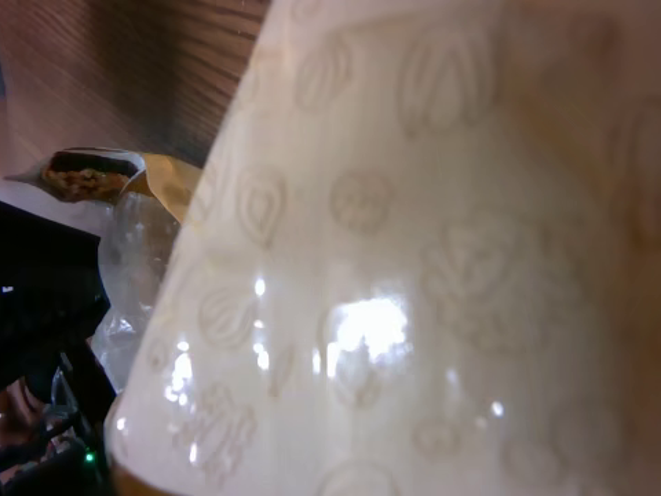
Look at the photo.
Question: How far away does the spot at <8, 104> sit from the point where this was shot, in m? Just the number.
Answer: 0.384

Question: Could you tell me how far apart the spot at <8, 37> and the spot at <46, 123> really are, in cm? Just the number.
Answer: 7.1

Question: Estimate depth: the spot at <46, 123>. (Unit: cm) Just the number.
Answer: 30.5

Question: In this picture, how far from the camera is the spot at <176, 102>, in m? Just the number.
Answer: 0.155

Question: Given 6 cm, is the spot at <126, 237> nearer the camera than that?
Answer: no

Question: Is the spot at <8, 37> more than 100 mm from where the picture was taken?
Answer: yes

